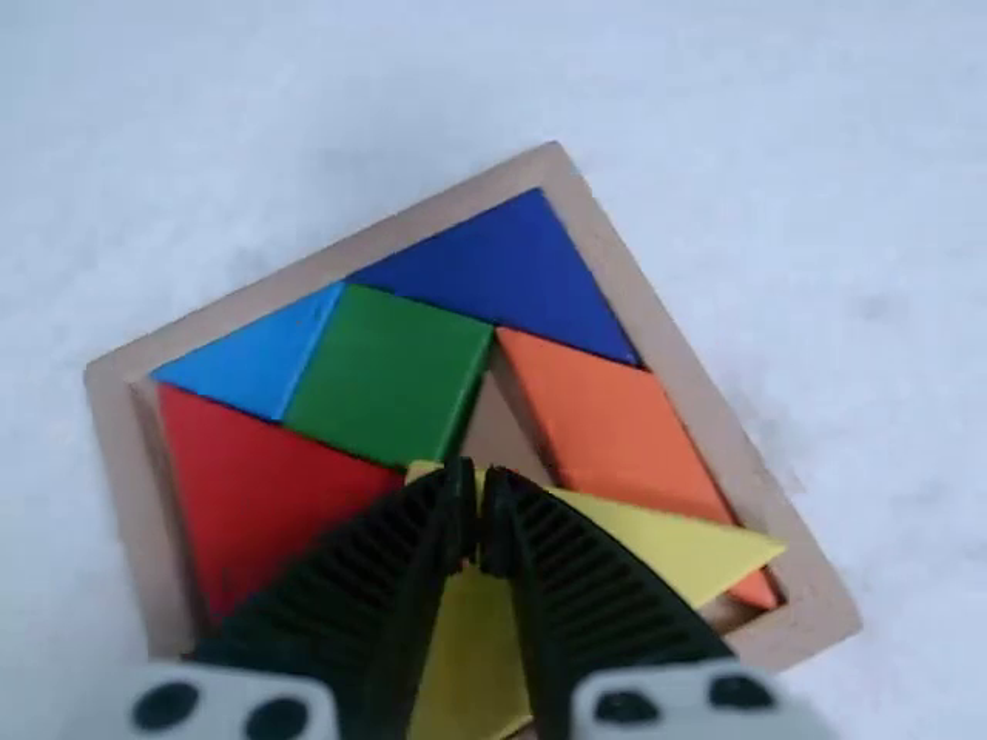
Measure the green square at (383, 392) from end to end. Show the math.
Real span ~ 3.6 cm
Edge pixels: (360, 454), (417, 303)
Span in pixels = sqrt((417 - 360)**2 + (454 - 303)**2) = 161 px
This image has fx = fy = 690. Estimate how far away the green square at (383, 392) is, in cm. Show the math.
Depth = focal length * real span / span in pixels = 690 * 3.6 / 161 = 15.4 cm
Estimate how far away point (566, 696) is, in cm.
7.8
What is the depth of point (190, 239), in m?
0.17
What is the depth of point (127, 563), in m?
0.15
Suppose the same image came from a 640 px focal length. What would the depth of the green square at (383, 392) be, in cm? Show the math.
Depth = focal length * real span / span in pixels = 640 * 3.6 / 161 = 14.3 cm
